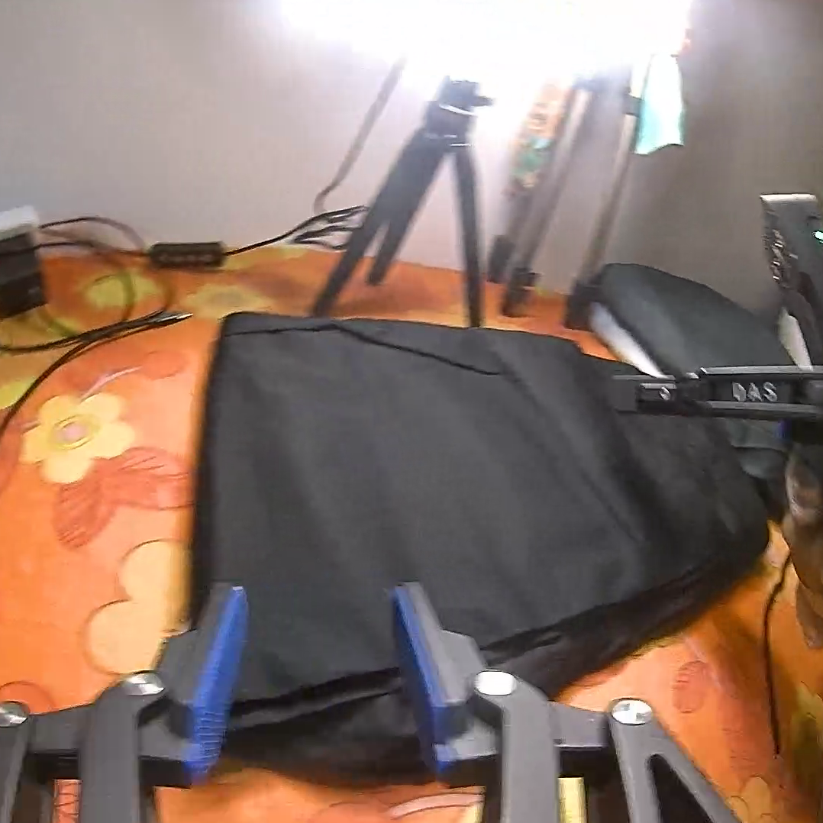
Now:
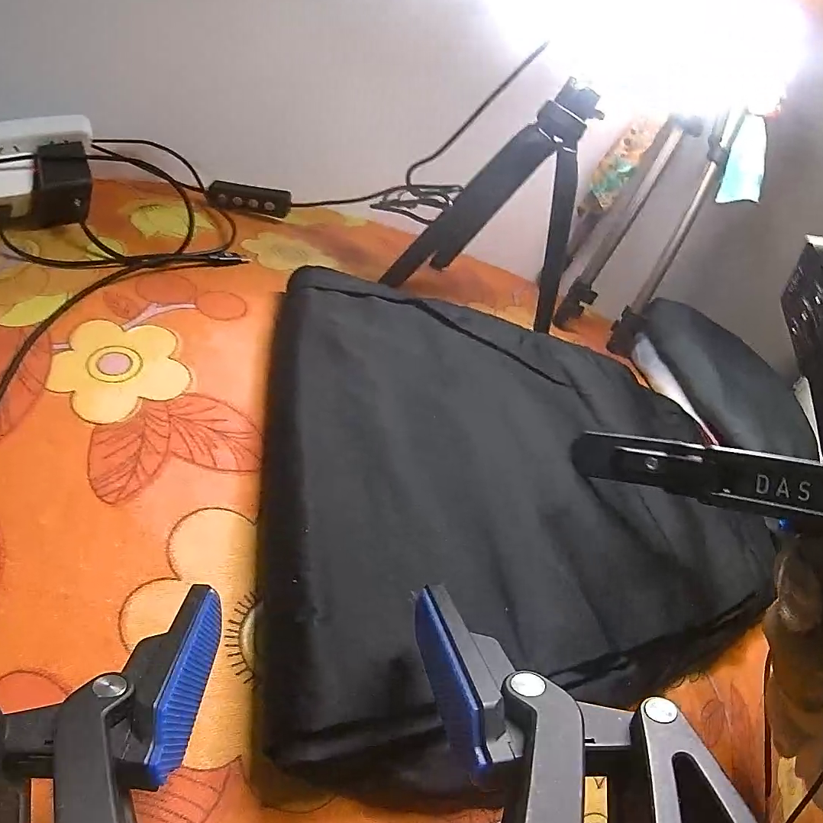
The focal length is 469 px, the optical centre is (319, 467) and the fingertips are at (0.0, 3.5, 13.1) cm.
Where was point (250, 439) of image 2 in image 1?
[185, 479]
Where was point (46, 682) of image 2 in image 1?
[34, 691]
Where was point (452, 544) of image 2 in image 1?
[361, 550]
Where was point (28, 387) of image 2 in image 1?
[6, 462]
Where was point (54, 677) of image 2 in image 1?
[39, 687]
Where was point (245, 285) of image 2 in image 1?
[183, 341]
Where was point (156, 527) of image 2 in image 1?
[109, 562]
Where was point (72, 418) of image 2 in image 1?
[41, 483]
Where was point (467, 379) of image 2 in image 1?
[388, 389]
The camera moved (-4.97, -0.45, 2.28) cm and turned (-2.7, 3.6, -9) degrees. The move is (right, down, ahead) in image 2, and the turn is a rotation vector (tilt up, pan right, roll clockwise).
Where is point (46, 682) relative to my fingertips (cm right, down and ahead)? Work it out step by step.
In image 1: (34, 691)
Lens distortion: too large to triangulate
Depth by eye ≈ 11.5 cm
Right of the camera ≈ -8.4 cm
Down from the camera ≈ 6.6 cm
Offset = (right, down, depth) - fingertips = (-8.4, 6.6, 11.5) - (0.0, 3.5, 13.1) = (-8.4, 3.1, -1.6) cm
Is that point where the fingertips would close? no
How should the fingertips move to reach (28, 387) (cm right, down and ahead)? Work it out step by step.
In image 1: (6, 462)
Lens distortion: too large to triangulate
Depth by eye ≈ 18.5 cm
Right of the camera ≈ -13.5 cm
Down from the camera ≈ -3.7 cm
Offset = (right, down, depth) - fingertips = (-13.5, -3.7, 18.5) - (0.0, 3.5, 13.1) = (-13.5, -7.2, 5.4) cm
Is that point where the fingertips would close? no
